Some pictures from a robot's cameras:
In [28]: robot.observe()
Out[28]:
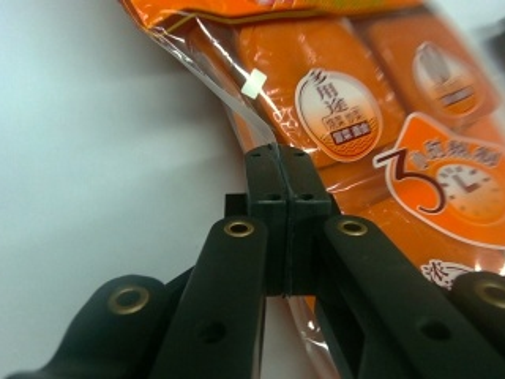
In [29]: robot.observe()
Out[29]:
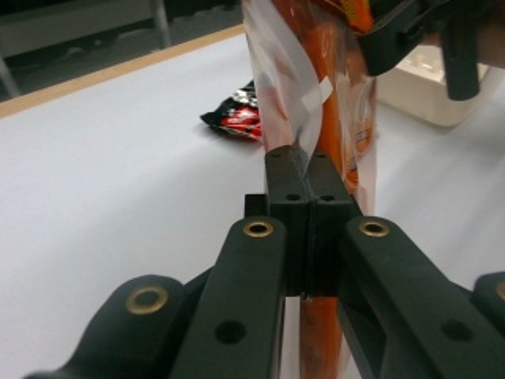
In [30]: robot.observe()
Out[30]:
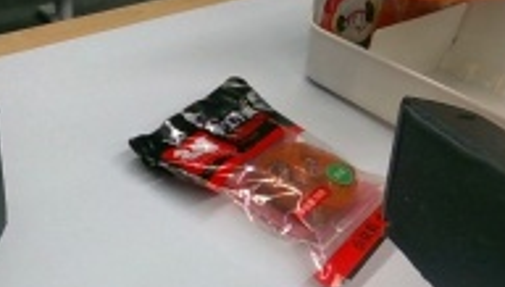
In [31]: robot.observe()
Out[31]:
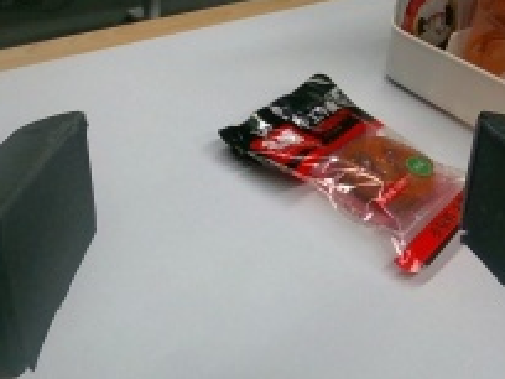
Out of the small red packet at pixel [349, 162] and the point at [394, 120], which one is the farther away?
The point at [394, 120]

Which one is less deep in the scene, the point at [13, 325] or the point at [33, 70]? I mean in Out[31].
The point at [13, 325]

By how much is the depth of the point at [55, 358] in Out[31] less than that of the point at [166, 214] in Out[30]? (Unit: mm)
92 mm

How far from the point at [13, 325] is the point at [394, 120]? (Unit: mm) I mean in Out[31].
382 mm

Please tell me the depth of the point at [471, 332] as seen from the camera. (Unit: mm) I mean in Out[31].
272 mm

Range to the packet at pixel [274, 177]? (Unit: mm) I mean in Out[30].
343 mm

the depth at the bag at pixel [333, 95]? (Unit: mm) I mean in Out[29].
119 mm

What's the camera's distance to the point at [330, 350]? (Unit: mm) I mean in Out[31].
255 mm

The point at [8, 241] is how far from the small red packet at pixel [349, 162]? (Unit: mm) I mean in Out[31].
284 mm

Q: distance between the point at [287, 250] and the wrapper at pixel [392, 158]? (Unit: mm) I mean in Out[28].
59 mm

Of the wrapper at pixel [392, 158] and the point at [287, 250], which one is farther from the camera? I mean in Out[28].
The wrapper at pixel [392, 158]

